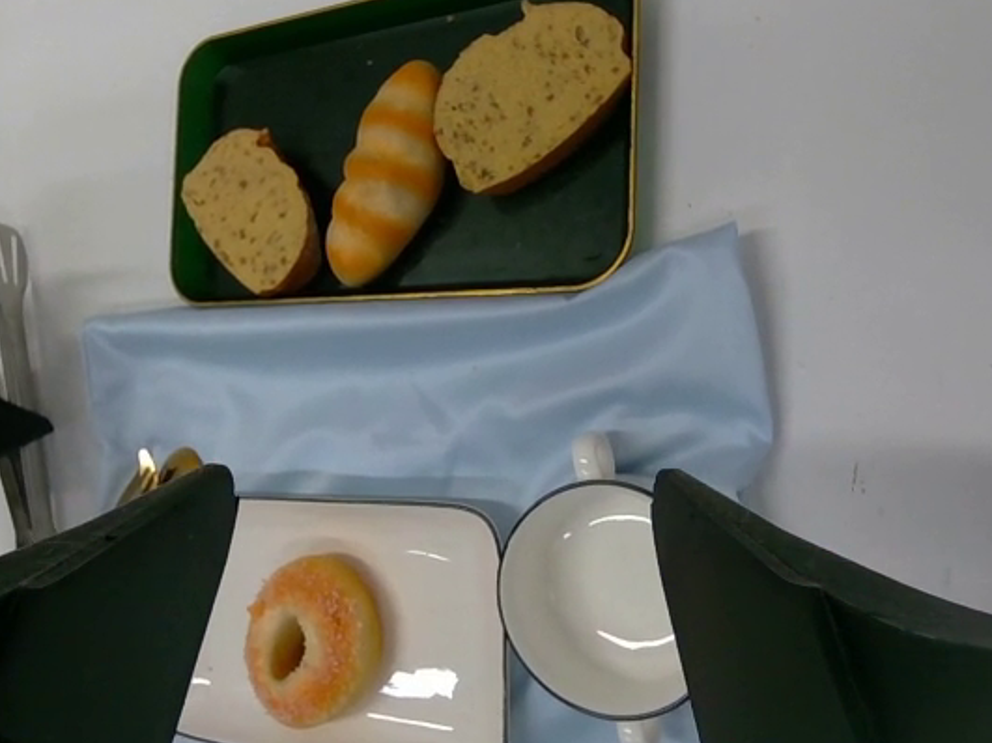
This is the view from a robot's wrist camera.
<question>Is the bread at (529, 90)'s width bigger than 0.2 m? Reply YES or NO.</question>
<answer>NO.</answer>
